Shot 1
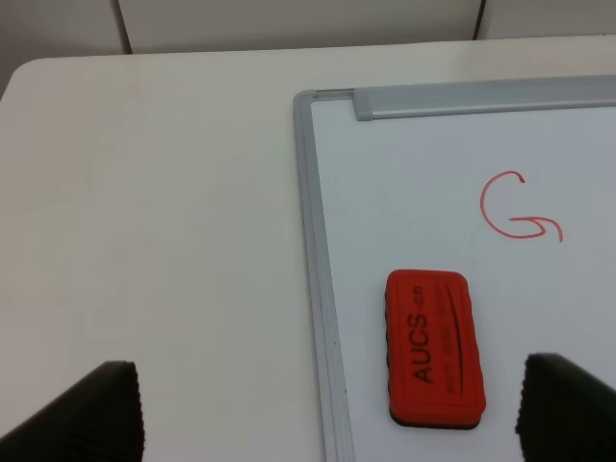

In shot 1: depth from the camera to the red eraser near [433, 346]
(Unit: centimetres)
~37.4cm

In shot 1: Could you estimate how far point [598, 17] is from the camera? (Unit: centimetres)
~66.6cm

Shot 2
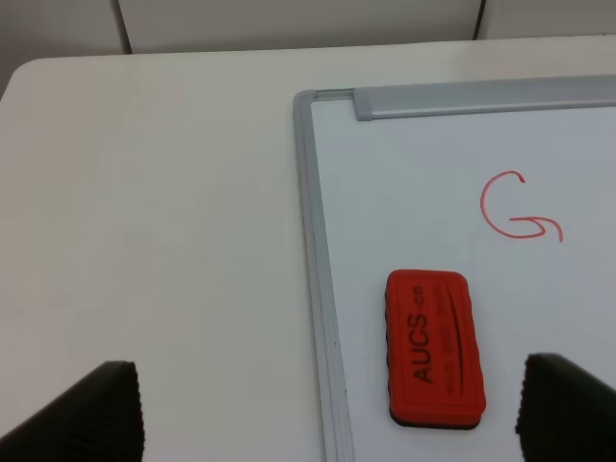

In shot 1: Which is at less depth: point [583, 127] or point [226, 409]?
point [226, 409]

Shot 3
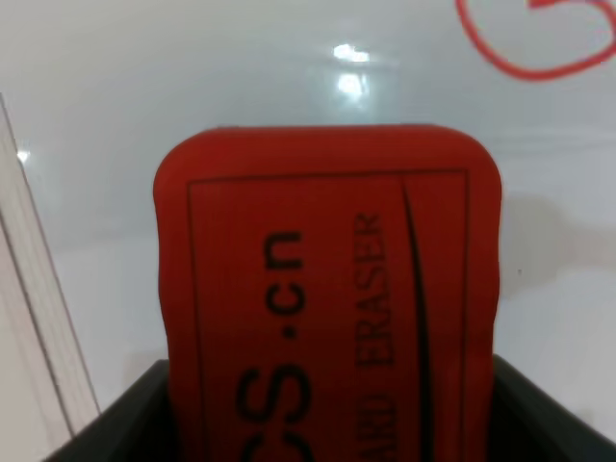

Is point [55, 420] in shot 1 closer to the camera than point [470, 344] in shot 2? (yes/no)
yes

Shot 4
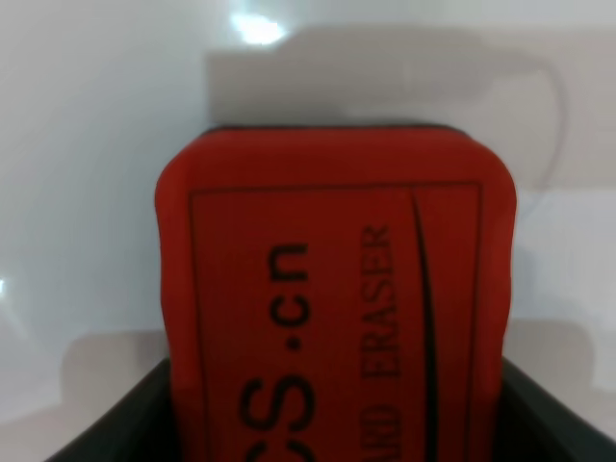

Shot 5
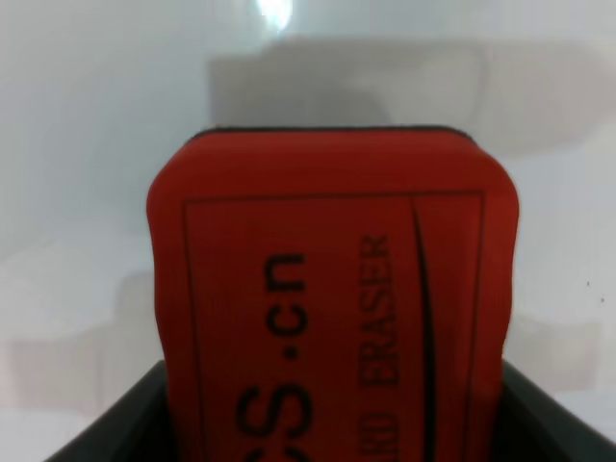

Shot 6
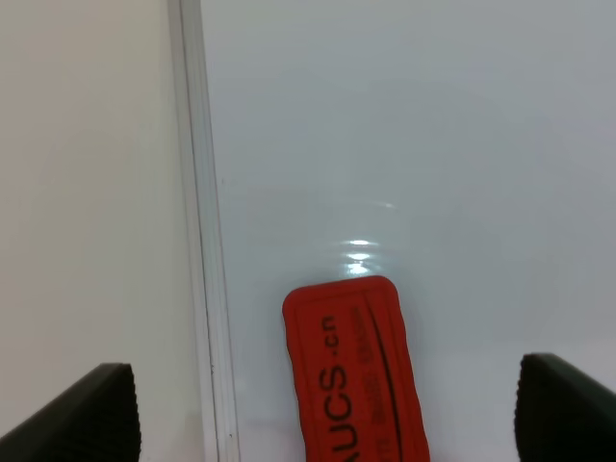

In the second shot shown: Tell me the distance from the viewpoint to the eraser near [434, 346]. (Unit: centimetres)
~37.5cm

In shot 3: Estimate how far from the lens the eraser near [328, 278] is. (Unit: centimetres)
~9.6cm

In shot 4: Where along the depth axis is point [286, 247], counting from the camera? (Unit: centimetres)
~9.5cm

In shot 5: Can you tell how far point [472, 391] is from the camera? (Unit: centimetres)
~9.9cm

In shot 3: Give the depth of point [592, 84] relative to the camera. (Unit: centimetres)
~16.7cm

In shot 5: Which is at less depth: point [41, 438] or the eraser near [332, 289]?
the eraser near [332, 289]

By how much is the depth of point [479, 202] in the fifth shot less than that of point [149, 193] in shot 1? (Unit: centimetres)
40.9cm

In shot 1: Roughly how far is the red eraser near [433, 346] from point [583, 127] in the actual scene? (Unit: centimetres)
~31.2cm

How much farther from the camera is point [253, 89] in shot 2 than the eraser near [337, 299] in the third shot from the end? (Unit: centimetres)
50.4cm

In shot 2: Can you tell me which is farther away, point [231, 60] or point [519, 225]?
point [231, 60]

